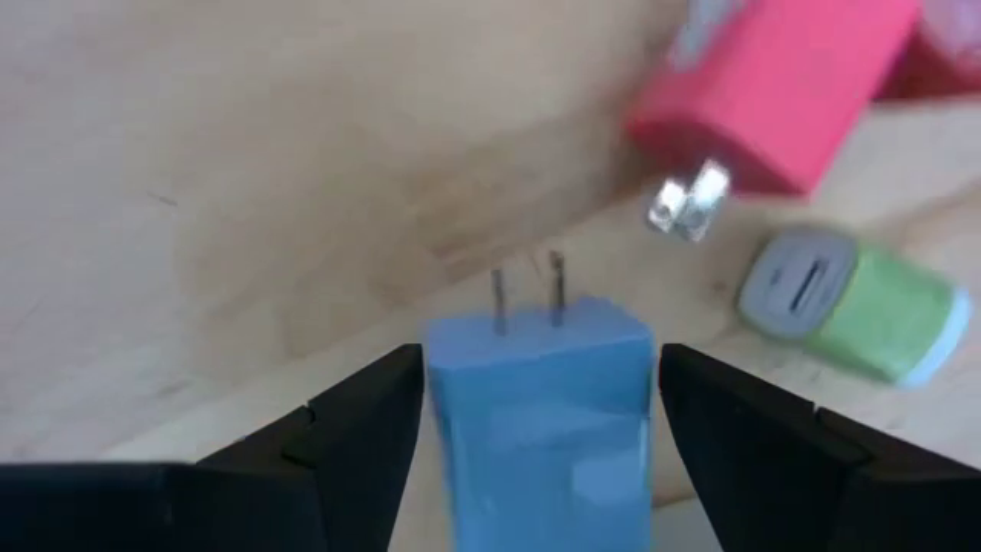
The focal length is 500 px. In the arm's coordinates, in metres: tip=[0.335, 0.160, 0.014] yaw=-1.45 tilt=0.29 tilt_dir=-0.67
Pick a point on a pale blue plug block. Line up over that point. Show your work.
Pale blue plug block: pixel (540, 402)
Spot straight below the gripper: (540, 362)
Gap right in the picture: about -0.005 m
Gap up in the picture: about -0.001 m
Picture right, in the arm's axes = (cos(yaw), sin(yaw)) = (cos(-1.45), sin(-1.45)) = (0.121, -0.993)
Picture up, in the arm's axes = (-sin(yaw), cos(yaw)) = (0.993, 0.121)
Move = gap right * picture right + gap up * picture up = -0.005 * (0.121, -0.993) + (-0.001) * (0.993, 0.121) = (-0.002, 0.005) m
Target = tip + move = (0.335, 0.160) + (-0.002, 0.005) = (0.333, 0.165) m
Distance to move = sqrt((-0.002)^2 + 0.005^2) = 0.005 m
Already lined up (within 0.02 m)? 0.005 < 0.02, so yes
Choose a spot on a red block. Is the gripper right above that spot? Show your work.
Red block: pixel (782, 85)
Spot straight below the gripper: (540, 362)
Gap right in the picture: about 0.032 m
Gap up in the picture: about 0.055 m
Picture right, in the arm's axes = (cos(yaw), sin(yaw)) = (cos(-1.45), sin(-1.45)) = (0.121, -0.993)
Picture up, in the arm's axes = (-sin(yaw), cos(yaw)) = (0.993, 0.121)
Move = gap right * picture right + gap up * picture up = 0.032 * (0.121, -0.993) + 0.055 * (0.993, 0.121) = (0.058, -0.025) m
Target = tip + move = (0.335, 0.160) + (0.058, -0.025) = (0.393, 0.135) m
Distance to move = sqrt(0.058^2 + (-0.025)^2) = 0.063 m
Lined up (within 0.02 m)? 0.063 >= 0.02, so no
